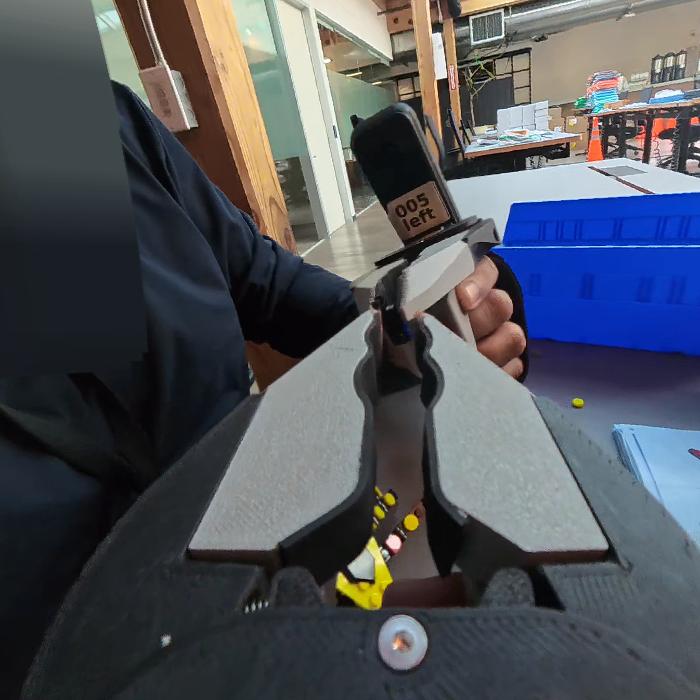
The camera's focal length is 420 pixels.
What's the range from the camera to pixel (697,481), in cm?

21.4 cm

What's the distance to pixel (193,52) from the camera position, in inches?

35.7 in

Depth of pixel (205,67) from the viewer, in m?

0.911 m

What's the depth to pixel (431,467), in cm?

7.6 cm

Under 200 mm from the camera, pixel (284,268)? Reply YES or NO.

NO

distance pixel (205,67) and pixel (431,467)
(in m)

1.071 m

